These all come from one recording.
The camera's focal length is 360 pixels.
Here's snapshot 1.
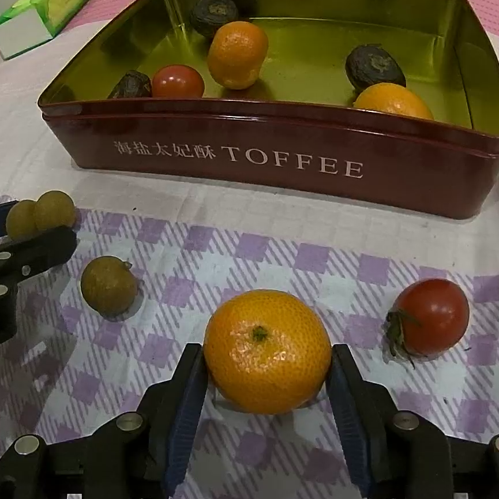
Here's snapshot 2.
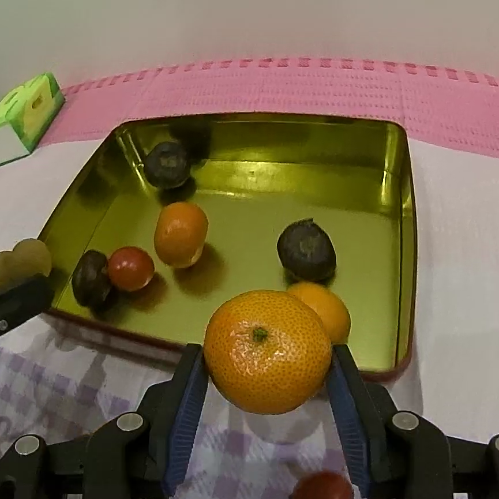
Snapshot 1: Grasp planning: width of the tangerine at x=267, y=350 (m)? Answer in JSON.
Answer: {"result_m": 0.040}
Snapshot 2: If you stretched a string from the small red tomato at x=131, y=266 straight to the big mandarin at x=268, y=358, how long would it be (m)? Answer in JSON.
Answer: {"result_m": 0.146}
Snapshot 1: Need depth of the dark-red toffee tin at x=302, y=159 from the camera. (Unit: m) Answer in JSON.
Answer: {"result_m": 0.142}
